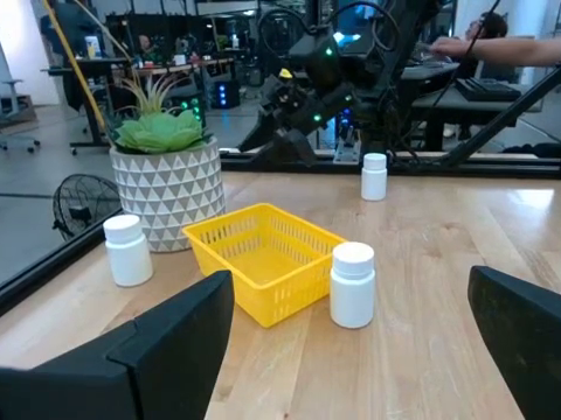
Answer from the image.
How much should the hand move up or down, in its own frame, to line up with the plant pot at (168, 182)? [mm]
Down: 59 mm.
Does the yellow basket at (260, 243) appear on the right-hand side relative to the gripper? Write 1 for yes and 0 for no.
0
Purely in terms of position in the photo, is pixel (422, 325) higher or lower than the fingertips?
Lower.
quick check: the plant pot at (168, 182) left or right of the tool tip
Left.
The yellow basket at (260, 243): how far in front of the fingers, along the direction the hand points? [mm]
340 mm.
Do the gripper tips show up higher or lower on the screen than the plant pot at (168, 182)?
Lower.
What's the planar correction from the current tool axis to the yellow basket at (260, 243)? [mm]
Left: 80 mm, down: 142 mm.
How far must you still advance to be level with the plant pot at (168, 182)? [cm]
32.6 cm.
